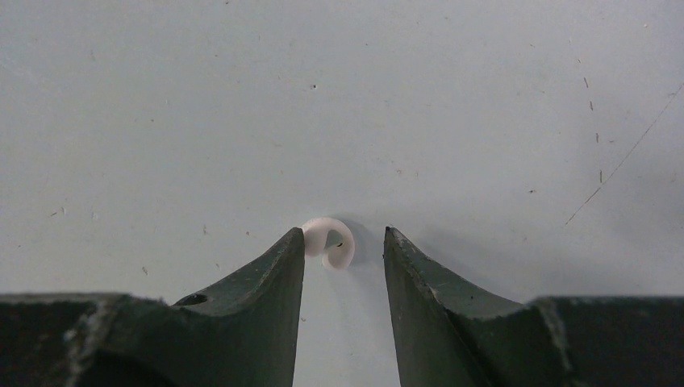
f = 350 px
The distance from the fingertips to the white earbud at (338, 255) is 0.023 m.
